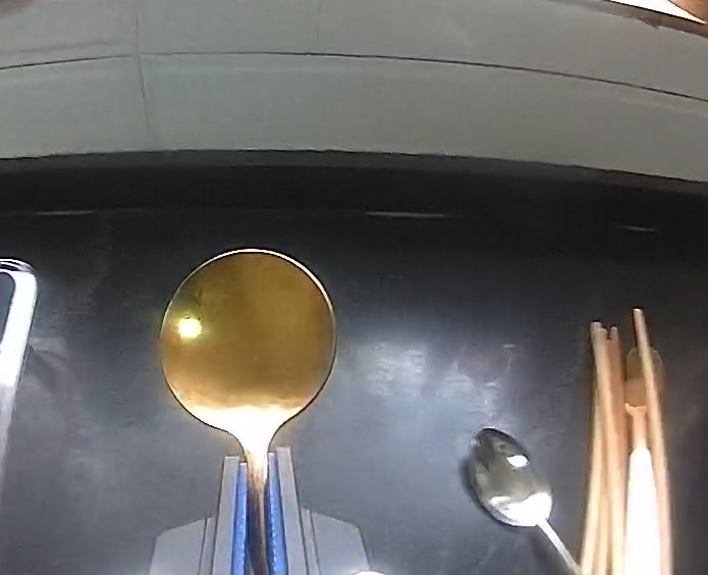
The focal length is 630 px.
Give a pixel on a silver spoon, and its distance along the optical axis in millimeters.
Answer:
(511, 492), 306 millimeters

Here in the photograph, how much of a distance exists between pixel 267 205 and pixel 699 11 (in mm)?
347

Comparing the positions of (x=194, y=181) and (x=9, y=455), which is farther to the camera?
(x=194, y=181)

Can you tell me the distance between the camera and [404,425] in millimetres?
329

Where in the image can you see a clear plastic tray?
[2, 390]

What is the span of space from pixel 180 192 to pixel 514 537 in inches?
12.13

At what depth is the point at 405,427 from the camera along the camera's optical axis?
1.081ft

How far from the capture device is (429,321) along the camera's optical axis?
0.38 metres

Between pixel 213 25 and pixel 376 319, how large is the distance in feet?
0.67

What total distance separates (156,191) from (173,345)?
30.6 centimetres

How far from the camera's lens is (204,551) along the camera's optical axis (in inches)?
3.50

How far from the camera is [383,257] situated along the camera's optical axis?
0.42 metres

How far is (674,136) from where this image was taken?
431 millimetres

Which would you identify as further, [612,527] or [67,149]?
[67,149]

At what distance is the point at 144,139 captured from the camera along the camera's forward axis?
40.2 centimetres

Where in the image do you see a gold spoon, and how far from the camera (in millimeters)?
(249, 336), 136 millimeters

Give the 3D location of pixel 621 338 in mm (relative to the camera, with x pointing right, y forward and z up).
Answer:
(180, 390, -32)

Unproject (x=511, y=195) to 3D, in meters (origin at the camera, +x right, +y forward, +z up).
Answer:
(0.117, 0.446, 0.067)

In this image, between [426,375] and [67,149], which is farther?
[67,149]

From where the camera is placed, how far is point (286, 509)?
3.90 inches
